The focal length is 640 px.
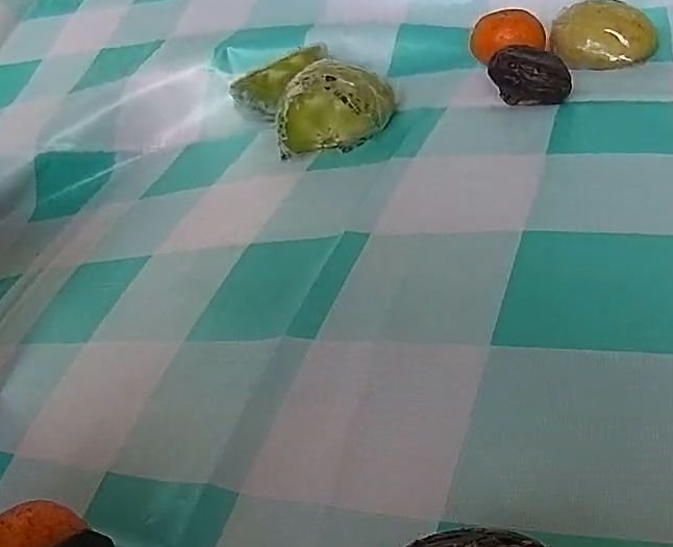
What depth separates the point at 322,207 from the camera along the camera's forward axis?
0.899ft

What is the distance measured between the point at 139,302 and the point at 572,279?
0.175 meters

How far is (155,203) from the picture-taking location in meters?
0.347

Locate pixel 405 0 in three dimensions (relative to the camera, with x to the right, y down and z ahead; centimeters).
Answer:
(3.9, -19.1, 41.7)

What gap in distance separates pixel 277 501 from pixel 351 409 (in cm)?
3.3

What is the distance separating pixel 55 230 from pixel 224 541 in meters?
0.290

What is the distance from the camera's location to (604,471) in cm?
13.3

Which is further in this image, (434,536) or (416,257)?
(416,257)

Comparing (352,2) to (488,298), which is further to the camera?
(352,2)

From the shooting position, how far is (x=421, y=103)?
1.093ft

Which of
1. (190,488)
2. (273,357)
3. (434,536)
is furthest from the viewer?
(273,357)

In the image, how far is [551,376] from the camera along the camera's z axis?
0.161m

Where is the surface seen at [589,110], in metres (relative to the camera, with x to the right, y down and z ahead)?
(0.113, -0.080, 0.278)

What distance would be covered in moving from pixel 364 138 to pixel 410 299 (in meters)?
0.132

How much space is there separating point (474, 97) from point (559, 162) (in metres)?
0.091

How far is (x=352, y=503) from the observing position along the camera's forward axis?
150 millimetres

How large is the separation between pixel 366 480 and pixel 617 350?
0.249ft

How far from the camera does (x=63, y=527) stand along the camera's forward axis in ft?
0.461

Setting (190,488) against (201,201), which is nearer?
(190,488)

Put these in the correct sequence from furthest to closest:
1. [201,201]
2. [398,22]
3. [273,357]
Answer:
[398,22]
[201,201]
[273,357]

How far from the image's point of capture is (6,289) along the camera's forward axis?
0.346 metres

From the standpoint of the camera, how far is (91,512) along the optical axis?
18.1 centimetres

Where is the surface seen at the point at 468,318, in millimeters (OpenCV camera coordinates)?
(39, 13, 190)
